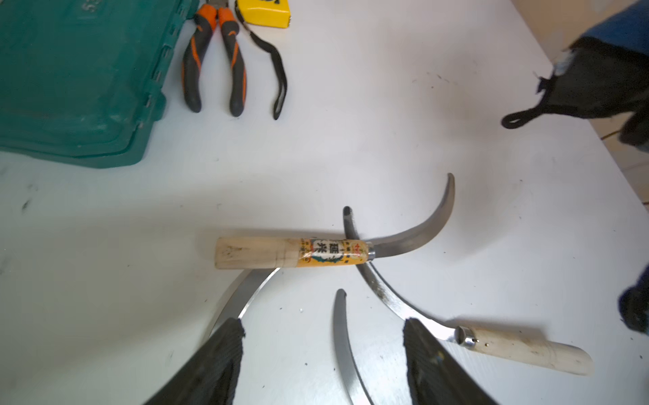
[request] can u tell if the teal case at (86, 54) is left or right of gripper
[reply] To grasp the teal case at (86, 54), the jaws have to slide left.
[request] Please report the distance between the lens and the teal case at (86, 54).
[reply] From the viewpoint of this photo, the teal case at (86, 54) is 15.0cm away.
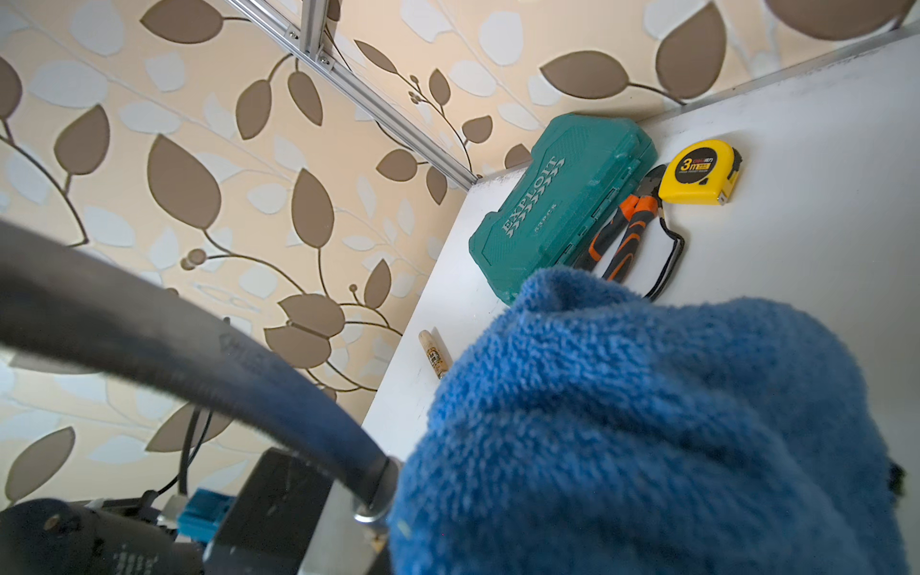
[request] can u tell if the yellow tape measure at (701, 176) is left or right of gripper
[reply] To grasp the yellow tape measure at (701, 176), the jaws have to slide right.
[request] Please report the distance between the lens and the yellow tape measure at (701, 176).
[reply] From the viewpoint of this photo, the yellow tape measure at (701, 176) is 29.1cm away.
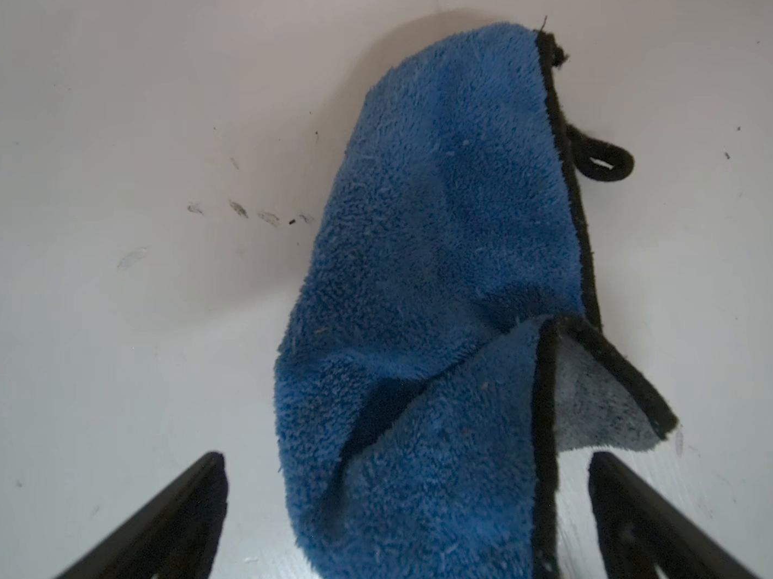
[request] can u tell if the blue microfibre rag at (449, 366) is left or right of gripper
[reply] To grasp the blue microfibre rag at (449, 366), the jaws have to slide right.
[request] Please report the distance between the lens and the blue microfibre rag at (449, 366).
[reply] From the viewpoint of this photo, the blue microfibre rag at (449, 366) is 13.3cm away.
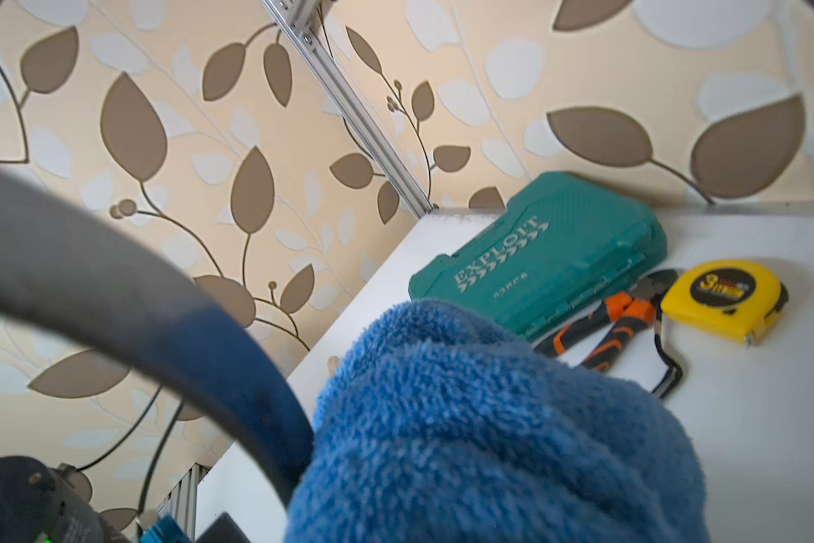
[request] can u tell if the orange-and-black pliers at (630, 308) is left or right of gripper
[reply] To grasp the orange-and-black pliers at (630, 308), the jaws have to slide right.
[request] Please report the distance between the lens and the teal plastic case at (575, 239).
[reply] From the viewpoint of this photo, the teal plastic case at (575, 239) is 34.2cm away.
